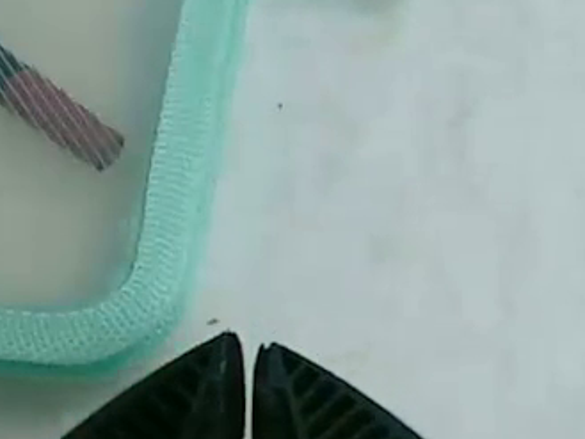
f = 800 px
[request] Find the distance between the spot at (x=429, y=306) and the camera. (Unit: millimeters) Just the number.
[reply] 176
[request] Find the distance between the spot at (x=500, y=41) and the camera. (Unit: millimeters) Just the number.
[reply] 203
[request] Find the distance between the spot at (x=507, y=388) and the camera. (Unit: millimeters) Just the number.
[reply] 169
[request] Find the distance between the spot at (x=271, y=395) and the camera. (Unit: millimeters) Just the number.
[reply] 119
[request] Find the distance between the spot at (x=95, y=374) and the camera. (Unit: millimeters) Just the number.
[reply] 167
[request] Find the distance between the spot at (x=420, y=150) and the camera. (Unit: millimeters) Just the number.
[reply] 191
